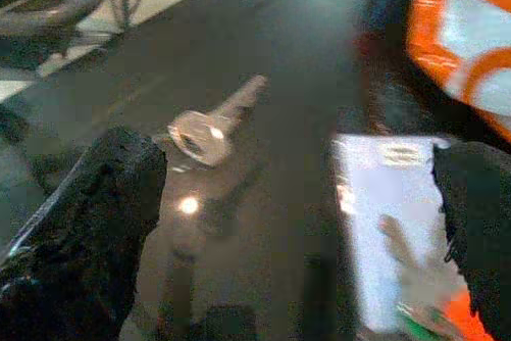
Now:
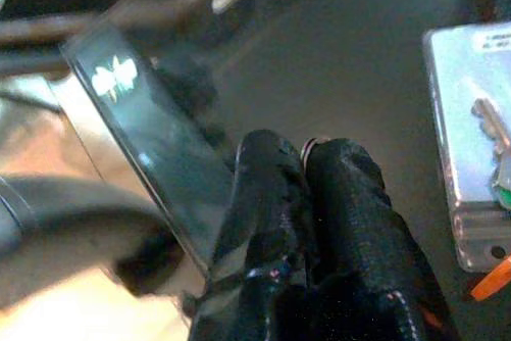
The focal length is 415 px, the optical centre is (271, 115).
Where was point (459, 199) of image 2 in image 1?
[366, 325]
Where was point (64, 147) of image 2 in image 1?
out of view
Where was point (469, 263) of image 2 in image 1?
out of view
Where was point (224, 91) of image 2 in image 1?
hidden
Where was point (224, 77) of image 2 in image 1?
hidden
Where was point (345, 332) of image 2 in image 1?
on the gripper
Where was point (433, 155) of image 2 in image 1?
[342, 273]
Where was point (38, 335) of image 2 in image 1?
out of view
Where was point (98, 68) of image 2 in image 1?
out of view
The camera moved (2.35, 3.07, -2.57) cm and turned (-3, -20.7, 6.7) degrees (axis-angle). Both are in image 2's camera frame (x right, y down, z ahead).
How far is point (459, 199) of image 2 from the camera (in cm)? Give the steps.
In image 1: (366, 325)
Lens distortion: small
With the camera's turn undone = (366, 325) rotated by (3, 20.7, -6.7) degrees = (570, 309)
Parallax in x = 570 − 459 = 111 px
Pixels from centre = 570 − 271 = 299 px
Depth = (focal length × move right − pixels from centre × move ahead) ÷ parallax = (415 × 2.35 − 299 × (-2.57)) ÷ 111 = (975.25 − (-768.43)) ÷ 111 = 1743.68 ÷ 111 = 15.7 cm
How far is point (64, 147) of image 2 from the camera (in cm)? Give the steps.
In image 1: out of view, so can't triangulate
Estimated depth ≈ 112.7 cm
